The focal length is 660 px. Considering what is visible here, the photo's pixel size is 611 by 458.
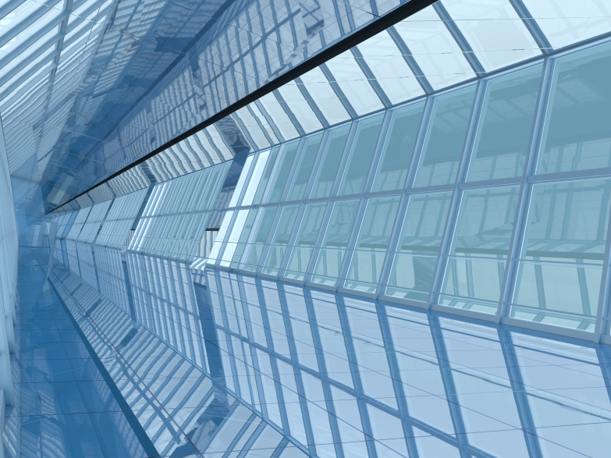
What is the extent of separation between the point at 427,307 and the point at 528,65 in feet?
15.9

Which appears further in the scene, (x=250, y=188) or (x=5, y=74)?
(x=250, y=188)

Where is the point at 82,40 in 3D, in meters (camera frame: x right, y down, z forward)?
(-3.82, -3.11, 10.96)

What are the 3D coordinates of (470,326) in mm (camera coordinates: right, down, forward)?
(2386, 1334, 10348)

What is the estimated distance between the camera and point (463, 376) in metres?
6.36

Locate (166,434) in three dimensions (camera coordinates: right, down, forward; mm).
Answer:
(-760, 1074, 4189)

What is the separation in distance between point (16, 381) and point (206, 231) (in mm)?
20505

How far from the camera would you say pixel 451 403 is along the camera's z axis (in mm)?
5269

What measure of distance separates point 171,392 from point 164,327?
3.60 meters

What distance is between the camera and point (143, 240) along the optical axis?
42.1 meters

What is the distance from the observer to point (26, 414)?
449 cm

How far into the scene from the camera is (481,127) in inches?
1764

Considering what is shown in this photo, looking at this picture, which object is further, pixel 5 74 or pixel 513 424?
pixel 5 74

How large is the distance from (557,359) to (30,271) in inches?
601

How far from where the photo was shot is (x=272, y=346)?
7582 millimetres

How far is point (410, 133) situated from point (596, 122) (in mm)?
16681

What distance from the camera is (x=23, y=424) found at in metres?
4.29

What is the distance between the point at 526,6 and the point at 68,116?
47.7 ft

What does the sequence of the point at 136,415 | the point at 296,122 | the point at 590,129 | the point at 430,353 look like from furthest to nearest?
the point at 590,129
the point at 296,122
the point at 430,353
the point at 136,415

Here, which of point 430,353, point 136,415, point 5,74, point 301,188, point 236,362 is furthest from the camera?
point 301,188

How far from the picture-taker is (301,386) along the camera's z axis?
5637 mm

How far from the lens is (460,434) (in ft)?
14.6

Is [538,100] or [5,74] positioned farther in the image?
[5,74]
